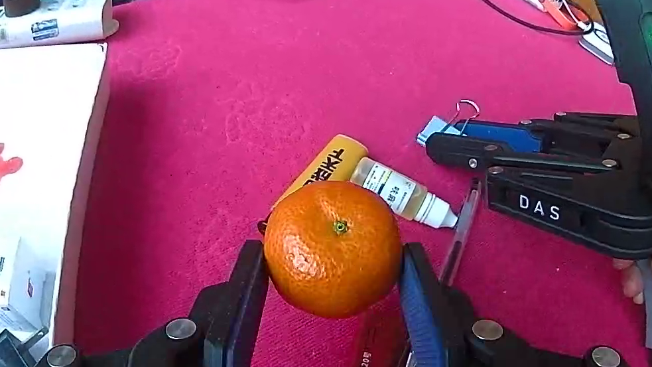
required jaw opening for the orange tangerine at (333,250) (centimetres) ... 4.0
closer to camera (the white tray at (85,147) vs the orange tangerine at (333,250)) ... orange tangerine
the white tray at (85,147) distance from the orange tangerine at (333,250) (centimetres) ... 14.1
